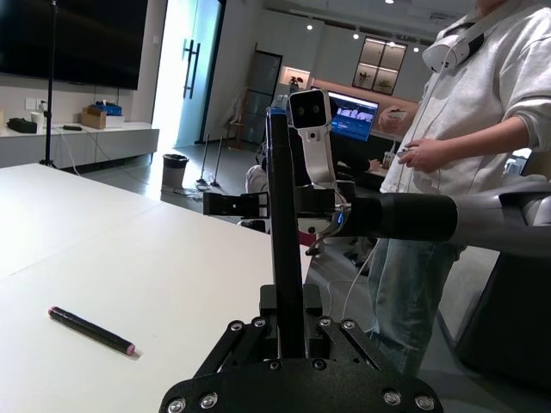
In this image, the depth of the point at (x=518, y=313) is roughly 151.5 cm.
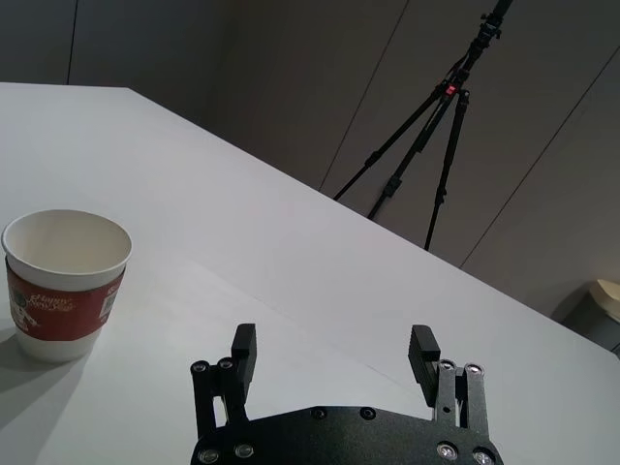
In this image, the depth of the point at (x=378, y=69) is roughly 312.7 cm.
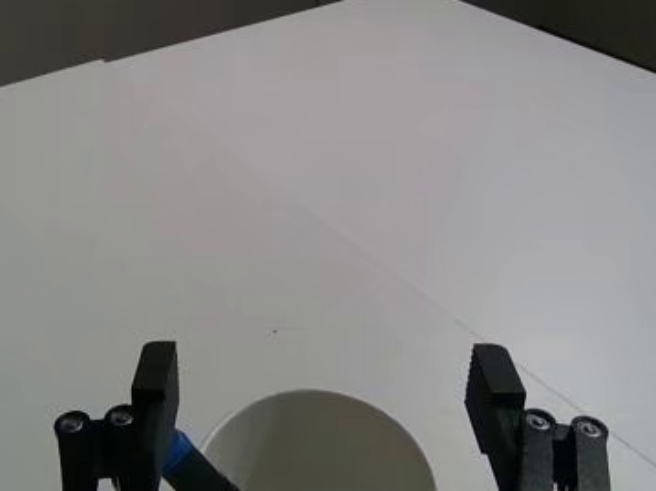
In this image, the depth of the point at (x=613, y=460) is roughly 47.3 cm.
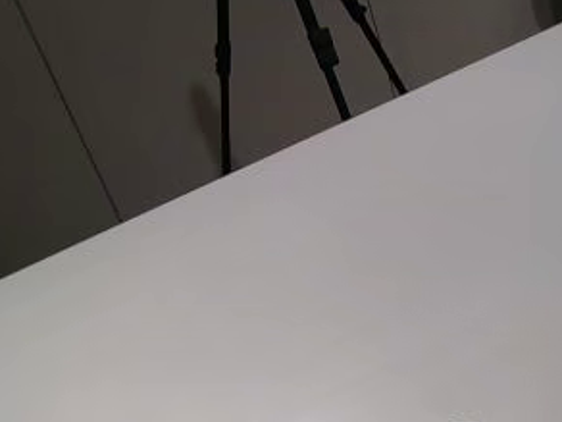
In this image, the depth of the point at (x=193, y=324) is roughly 70.9 cm.
